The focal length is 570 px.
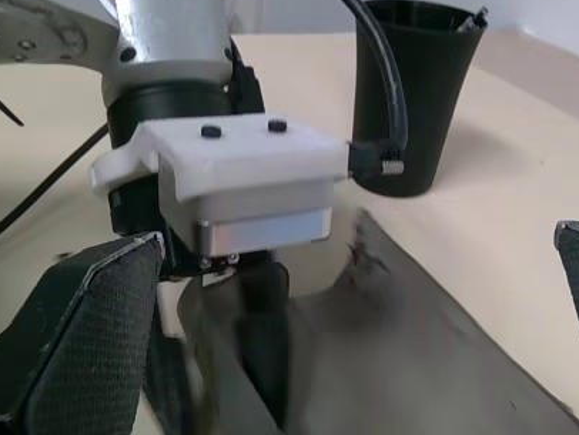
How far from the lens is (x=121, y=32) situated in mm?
191

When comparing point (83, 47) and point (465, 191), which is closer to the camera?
point (83, 47)

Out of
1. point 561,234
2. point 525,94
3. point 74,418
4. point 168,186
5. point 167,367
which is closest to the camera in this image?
point 74,418

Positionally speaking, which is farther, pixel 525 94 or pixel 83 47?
pixel 525 94

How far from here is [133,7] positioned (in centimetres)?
19.1

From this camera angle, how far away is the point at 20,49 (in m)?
0.198

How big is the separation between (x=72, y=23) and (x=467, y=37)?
219 millimetres

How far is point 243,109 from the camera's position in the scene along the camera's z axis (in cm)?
21.7

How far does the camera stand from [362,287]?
0.911ft

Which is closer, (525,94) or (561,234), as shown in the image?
(561,234)

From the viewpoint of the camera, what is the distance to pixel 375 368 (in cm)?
23.8

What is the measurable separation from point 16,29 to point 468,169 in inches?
12.35

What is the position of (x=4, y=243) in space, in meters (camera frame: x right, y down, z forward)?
(-0.146, 0.013, 0.291)

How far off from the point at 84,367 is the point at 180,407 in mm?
124

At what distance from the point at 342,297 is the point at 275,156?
0.143 meters

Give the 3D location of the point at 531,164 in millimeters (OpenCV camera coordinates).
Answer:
(182, -40, 419)

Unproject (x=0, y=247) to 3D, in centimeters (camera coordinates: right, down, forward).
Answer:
(-14.7, 1.5, 28.9)

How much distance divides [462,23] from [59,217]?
0.861 feet

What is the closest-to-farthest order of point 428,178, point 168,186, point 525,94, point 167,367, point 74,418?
1. point 74,418
2. point 168,186
3. point 167,367
4. point 428,178
5. point 525,94

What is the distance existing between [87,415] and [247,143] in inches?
3.61

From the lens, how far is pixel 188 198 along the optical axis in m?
0.140

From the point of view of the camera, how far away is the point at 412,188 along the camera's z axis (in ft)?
1.195

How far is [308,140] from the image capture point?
0.503 ft
